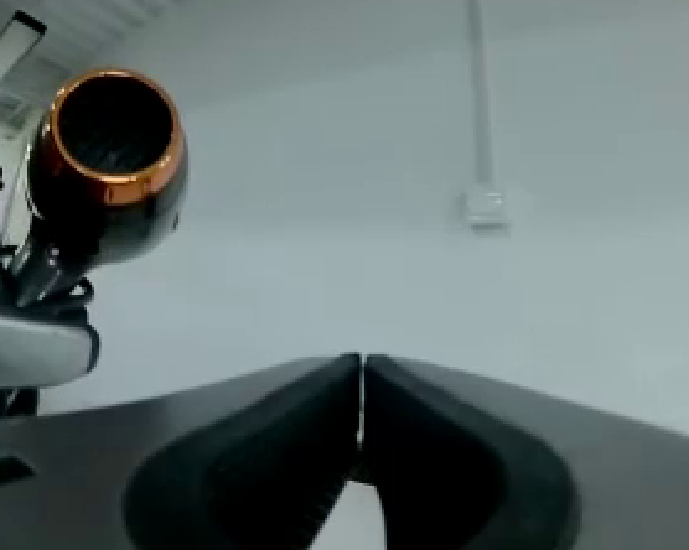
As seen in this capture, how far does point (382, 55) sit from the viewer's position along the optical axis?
951mm

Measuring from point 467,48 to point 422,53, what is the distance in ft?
0.424

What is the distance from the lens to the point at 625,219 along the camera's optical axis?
658 mm

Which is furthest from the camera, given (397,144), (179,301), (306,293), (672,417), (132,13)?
(132,13)

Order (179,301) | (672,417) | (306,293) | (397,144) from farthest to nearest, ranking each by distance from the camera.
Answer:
1. (179,301)
2. (306,293)
3. (397,144)
4. (672,417)

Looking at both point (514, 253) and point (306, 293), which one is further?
point (306, 293)

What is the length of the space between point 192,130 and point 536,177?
4.175ft

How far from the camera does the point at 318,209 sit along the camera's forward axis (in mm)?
1034

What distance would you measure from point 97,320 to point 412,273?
149.4 centimetres

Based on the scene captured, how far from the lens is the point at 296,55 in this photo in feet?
3.682

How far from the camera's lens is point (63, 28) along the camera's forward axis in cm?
182.1

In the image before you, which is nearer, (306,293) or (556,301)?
(556,301)

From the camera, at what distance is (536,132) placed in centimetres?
74.6

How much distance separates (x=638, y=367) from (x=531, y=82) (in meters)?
0.679

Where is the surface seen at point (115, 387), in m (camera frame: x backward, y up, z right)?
(-1.506, -0.515, -0.958)

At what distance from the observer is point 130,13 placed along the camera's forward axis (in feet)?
5.575

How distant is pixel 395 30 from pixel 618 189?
0.756 m

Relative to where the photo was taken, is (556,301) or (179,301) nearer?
(556,301)

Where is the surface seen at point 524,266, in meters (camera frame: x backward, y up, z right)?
(-0.768, 0.006, 0.386)

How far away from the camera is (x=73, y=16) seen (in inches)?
66.93

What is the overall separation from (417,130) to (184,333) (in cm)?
101.9

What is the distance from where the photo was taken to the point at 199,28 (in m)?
1.446

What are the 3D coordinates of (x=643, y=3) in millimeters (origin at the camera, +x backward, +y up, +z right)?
(-589, 616, 743)
